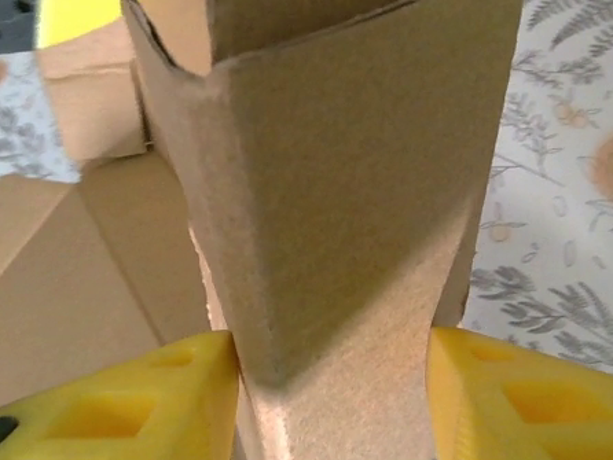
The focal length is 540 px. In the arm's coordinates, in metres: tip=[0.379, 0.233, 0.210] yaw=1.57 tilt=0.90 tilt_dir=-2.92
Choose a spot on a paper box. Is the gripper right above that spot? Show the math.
Paper box: at (61, 282)
Where the gripper would land: (332, 354)
Error right in the picture ≈ -0.147 m
Error up in the picture ≈ 0.040 m
Picture right, in the arm's axes = (cos(yaw), sin(yaw)) = (cos(1.57), sin(1.57)) = (0.001, 1.000)
Picture up, in the arm's axes = (-sin(yaw), cos(yaw)) = (-1.000, 0.001)
Move = error right * picture right + error up * picture up = -0.147 * (0.001, 1.000) + 0.040 * (-1.000, 0.001) = (-0.040, -0.147) m
New position = tip + move = (0.379, 0.233) + (-0.040, -0.147) = (0.339, 0.086) m
Distance to move = sqrt((-0.040)^2 + (-0.147)^2) = 0.152 m
Lined up (within 0.02 m)? 0.152 >= 0.02, so no
